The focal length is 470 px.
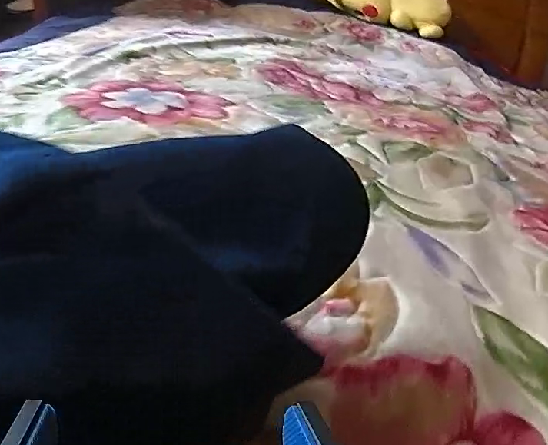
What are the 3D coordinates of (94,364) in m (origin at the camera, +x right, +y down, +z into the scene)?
(-0.049, 0.039, 0.123)

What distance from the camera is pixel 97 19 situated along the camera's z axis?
101.6 centimetres

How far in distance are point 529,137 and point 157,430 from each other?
0.817m

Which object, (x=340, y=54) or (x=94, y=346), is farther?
(x=340, y=54)

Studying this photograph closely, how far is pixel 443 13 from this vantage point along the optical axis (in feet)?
4.255

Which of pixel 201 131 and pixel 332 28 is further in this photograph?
pixel 332 28

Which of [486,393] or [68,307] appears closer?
[68,307]

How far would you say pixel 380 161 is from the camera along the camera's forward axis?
1.512 feet

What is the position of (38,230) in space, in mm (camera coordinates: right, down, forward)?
(-75, 1, 143)

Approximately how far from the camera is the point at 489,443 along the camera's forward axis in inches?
7.56

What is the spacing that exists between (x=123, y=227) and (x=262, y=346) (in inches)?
2.36

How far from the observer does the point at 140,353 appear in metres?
0.131

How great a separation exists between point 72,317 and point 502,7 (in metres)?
1.740

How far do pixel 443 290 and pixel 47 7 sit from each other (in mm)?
1167

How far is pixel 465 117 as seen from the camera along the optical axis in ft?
2.450

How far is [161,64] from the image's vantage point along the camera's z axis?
0.675 meters

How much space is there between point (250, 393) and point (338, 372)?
0.246 ft

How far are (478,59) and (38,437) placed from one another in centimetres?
150.3

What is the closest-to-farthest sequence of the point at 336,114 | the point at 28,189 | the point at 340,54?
the point at 28,189, the point at 336,114, the point at 340,54

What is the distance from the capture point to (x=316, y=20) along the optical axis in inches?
50.01

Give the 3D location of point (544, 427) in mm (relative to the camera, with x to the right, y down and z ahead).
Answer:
(146, 96, 205)

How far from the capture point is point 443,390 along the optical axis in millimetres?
214

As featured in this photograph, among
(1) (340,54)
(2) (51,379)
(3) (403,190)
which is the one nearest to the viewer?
(2) (51,379)
